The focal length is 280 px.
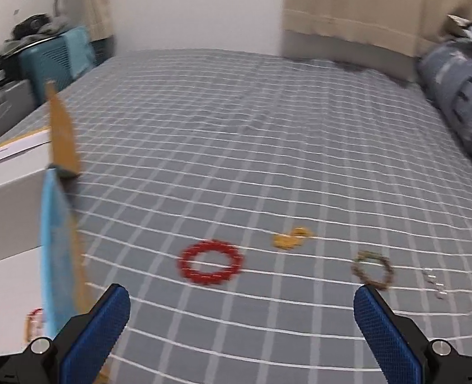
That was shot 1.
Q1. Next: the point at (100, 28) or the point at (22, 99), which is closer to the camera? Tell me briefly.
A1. Pretty sure it's the point at (22, 99).

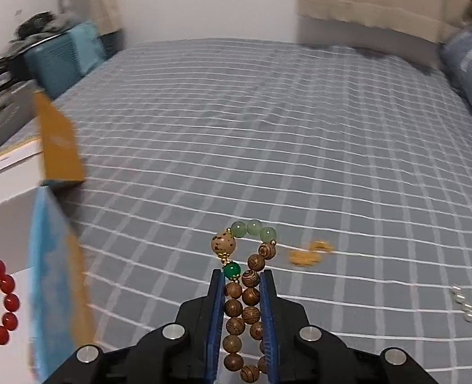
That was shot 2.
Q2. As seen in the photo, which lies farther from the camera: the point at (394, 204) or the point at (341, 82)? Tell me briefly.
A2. That's the point at (341, 82).

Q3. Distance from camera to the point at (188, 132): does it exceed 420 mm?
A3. Yep

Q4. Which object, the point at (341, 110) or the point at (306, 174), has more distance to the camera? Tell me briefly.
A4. The point at (341, 110), it's more distant.

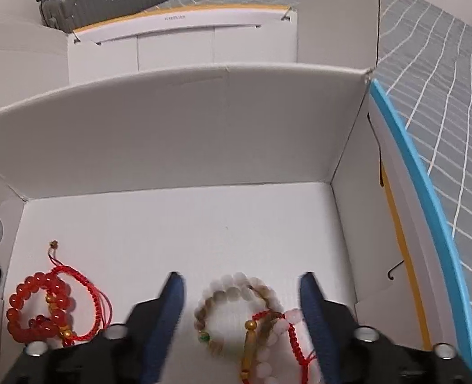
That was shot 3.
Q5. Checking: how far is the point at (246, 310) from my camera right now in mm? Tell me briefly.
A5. Roughly 190 mm.

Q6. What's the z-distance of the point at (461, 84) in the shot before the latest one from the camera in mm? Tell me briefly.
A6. Roughly 675 mm.

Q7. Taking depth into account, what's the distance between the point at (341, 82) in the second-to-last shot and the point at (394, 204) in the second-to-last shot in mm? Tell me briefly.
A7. It comes to 525 mm.

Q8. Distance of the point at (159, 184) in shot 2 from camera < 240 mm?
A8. Nope

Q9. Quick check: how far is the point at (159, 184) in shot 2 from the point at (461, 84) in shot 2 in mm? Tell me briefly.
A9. They're about 997 mm apart.

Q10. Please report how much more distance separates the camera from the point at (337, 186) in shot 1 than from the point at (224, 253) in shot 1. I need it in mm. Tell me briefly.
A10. The point at (337, 186) in shot 1 sits 129 mm further back.

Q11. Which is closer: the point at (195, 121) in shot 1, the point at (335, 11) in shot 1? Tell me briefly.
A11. The point at (195, 121) in shot 1 is in front.

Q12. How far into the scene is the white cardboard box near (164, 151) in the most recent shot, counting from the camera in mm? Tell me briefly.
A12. 211 mm, roughly.

